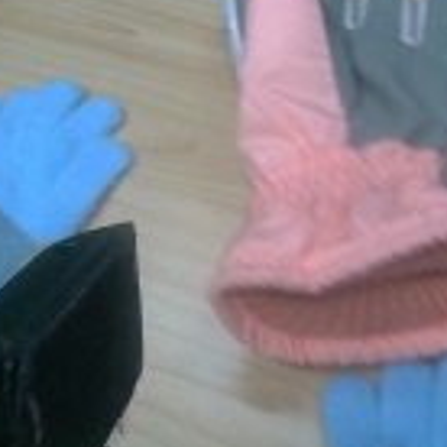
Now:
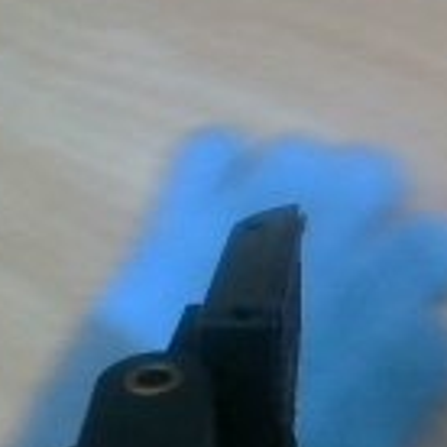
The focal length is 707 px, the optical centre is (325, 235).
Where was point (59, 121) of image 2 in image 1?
out of view
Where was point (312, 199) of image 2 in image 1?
hidden
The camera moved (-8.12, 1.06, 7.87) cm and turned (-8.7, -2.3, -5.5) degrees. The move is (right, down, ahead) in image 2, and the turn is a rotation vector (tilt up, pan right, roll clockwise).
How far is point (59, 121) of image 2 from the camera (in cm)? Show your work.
In image 1: out of view, so can't triangulate
Depth ≈ 19.0 cm
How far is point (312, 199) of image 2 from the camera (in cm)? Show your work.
In image 1: hidden, so can't triangulate
Depth ≈ 16.5 cm
